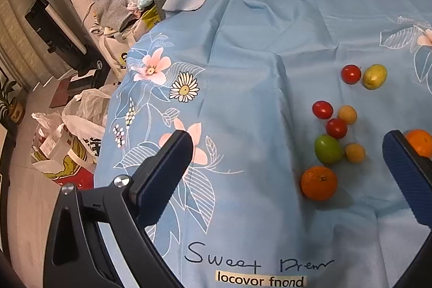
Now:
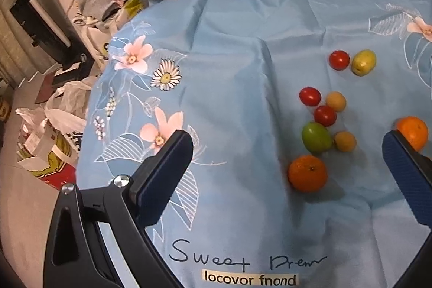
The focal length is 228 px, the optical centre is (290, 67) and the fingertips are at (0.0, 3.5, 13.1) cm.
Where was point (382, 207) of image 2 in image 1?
[388, 216]
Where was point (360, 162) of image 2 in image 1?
[369, 173]
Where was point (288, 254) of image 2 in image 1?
[297, 257]
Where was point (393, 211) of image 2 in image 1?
[398, 219]
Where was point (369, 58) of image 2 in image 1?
[380, 73]
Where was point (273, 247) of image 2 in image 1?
[286, 250]
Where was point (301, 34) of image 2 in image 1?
[315, 49]
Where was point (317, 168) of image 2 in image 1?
[328, 178]
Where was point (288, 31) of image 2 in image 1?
[303, 46]
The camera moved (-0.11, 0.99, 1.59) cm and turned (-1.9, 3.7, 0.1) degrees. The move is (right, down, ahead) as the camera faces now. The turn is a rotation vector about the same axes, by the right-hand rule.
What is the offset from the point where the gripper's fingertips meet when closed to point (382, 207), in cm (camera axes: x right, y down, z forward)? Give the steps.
Match in image 1: (388, 216)
Lens distortion: too large to triangulate
Depth by eye ≈ 18.3 cm
Right of the camera ≈ 9.2 cm
Down from the camera ≈ 14.1 cm
From the fingertips = (right, down, depth) - fingertips = (9.2, 14.1, 18.3) - (0.0, 3.5, 13.1) = (9.2, 10.6, 5.2) cm
Between the fingers? no
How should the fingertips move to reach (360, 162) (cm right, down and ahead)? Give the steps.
Match in image 1: (369, 173)
Lens distortion: too large to triangulate
Depth by eye ≈ 24.9 cm
Right of the camera ≈ 8.5 cm
Down from the camera ≈ 11.5 cm
From the fingertips = (right, down, depth) - fingertips = (8.5, 11.5, 24.9) - (0.0, 3.5, 13.1) = (8.5, 8.0, 11.8) cm
Between the fingers? no
